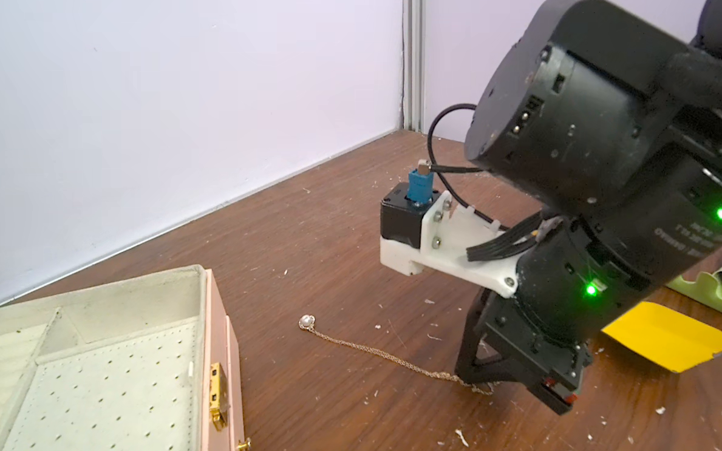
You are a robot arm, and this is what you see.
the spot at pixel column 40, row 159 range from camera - 445 millimetres
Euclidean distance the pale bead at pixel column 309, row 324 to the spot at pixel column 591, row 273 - 234 millimetres
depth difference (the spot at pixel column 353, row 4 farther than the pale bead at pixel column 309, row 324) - 324 millimetres
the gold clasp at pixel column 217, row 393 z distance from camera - 223 millimetres
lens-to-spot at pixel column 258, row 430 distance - 281 millimetres
